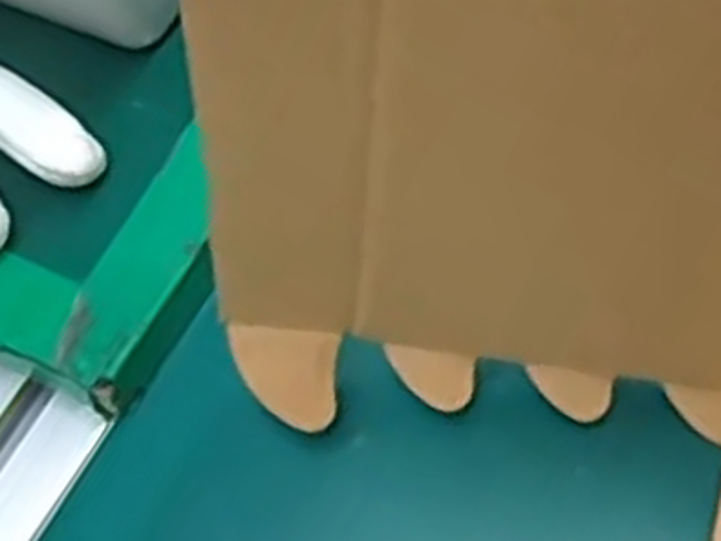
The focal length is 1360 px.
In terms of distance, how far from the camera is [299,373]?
0.920ft

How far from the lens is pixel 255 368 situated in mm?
281

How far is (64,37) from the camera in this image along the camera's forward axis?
33.3 centimetres

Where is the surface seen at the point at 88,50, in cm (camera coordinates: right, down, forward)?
(-6.7, -5.4, 33.0)

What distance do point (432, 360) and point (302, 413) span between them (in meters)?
0.029

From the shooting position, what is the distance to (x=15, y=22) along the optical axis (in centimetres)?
33.6

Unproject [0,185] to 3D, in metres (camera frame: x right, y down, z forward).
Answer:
(-0.083, -0.020, 0.310)

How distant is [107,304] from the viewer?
0.961 feet

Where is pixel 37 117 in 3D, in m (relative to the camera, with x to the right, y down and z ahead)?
(-0.074, -0.035, 0.306)

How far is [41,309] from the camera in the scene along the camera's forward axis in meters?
0.300

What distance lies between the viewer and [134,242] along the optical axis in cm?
29.5

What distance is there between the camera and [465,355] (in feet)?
0.923

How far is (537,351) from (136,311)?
86mm

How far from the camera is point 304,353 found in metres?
0.279

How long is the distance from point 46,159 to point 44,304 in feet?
0.107
